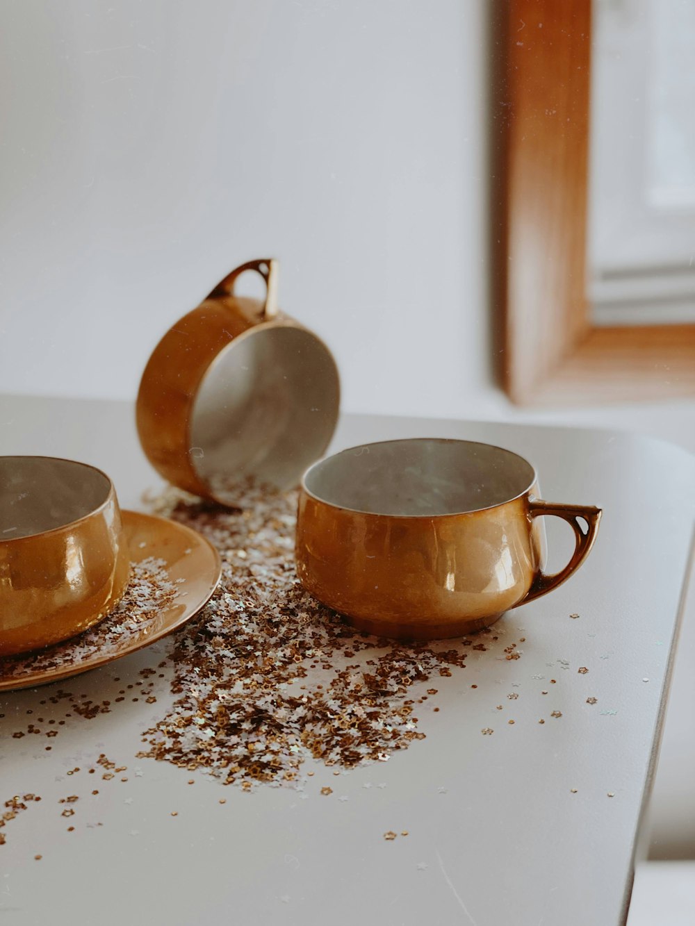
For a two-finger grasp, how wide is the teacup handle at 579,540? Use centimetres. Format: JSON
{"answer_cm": 2.6}

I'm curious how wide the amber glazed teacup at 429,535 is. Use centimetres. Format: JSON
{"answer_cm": 7.5}

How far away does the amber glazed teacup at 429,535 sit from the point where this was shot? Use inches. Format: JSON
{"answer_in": 20.9}

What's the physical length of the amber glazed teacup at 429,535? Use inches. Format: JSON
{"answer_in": 4.4}

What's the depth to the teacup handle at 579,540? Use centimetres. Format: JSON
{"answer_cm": 55.2}

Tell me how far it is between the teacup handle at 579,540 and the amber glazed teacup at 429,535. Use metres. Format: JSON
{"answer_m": 0.062}

